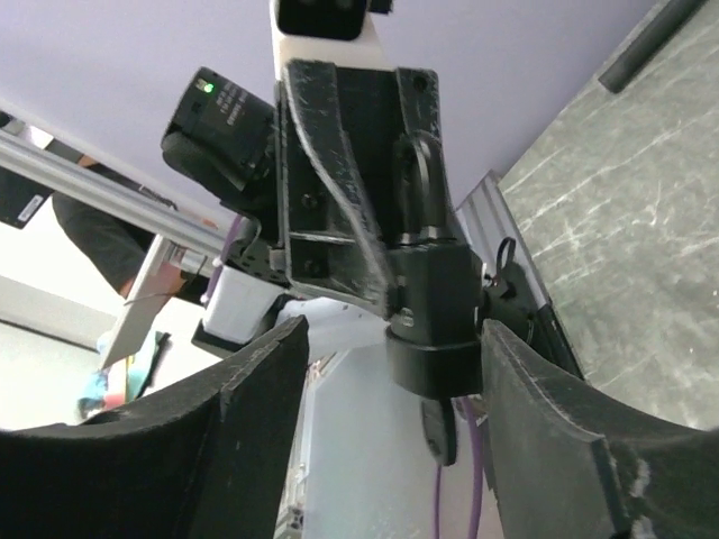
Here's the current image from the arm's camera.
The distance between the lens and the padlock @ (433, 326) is 0.15 metres.
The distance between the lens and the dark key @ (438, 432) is 0.17 metres.
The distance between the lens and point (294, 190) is 0.22 metres.
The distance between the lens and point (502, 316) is 0.45 metres.
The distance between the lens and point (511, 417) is 0.10 metres.
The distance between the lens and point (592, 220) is 0.46 metres.
